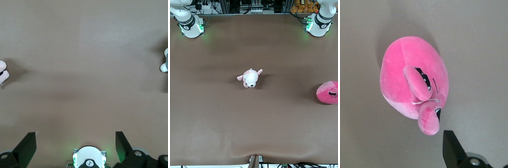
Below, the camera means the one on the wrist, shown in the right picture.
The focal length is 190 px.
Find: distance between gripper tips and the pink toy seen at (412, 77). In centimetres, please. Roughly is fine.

14

